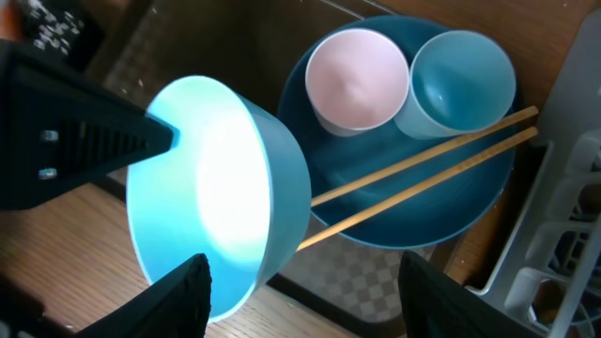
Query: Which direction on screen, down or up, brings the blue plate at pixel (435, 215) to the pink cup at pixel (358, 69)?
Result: Up.
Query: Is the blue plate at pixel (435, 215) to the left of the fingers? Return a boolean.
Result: False
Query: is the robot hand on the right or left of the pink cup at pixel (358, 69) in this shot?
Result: Left.
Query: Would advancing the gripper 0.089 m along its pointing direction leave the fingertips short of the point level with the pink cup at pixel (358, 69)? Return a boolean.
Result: True
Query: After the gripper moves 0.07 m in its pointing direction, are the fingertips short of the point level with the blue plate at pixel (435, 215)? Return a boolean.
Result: True
